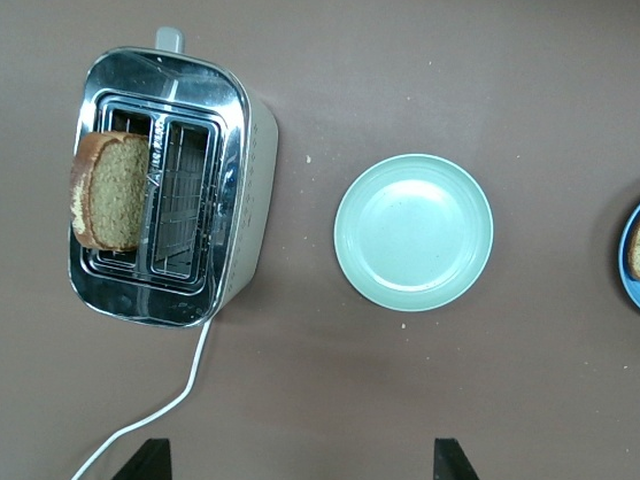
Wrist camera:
Input: From the wrist camera's view, which side of the bread slice seen at 110,162 faces away from the gripper: right or left?
[A] left [B] right
Output: A
Input: Where, right or left, would the bread slice seen at 110,162 be in a top-bottom flipped copy of the picture?
[A] left [B] right
Output: A
